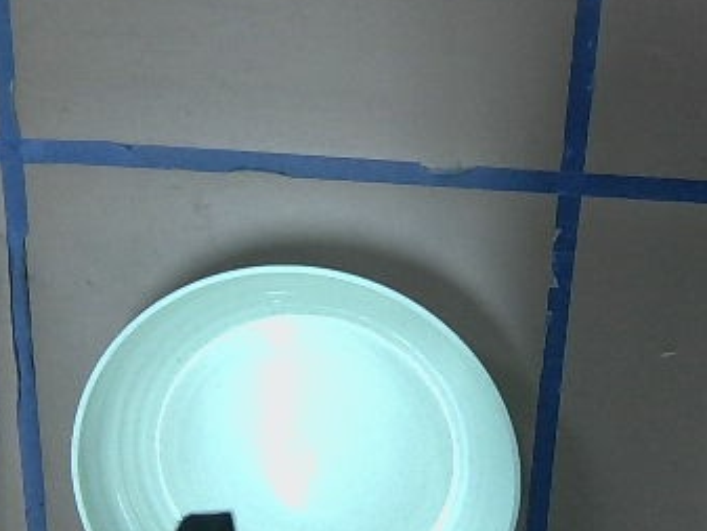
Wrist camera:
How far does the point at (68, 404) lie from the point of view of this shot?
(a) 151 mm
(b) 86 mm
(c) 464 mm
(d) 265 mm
c
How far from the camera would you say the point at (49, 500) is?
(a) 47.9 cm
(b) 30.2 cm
a
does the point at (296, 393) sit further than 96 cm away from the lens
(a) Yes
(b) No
b
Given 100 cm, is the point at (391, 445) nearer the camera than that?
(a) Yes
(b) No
a
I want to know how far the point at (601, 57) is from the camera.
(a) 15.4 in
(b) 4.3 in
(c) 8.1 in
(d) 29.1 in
a
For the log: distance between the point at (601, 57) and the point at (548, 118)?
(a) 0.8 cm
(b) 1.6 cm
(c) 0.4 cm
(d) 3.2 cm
d
